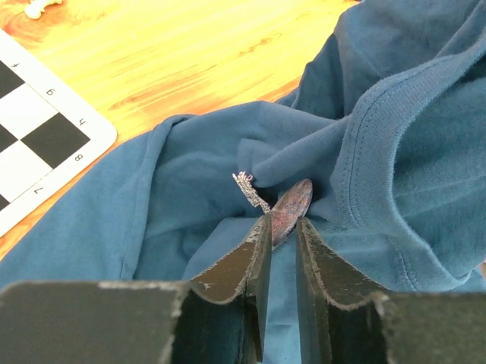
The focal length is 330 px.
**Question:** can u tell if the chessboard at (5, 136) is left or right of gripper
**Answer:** left

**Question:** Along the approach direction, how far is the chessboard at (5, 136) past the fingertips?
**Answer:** 4 in

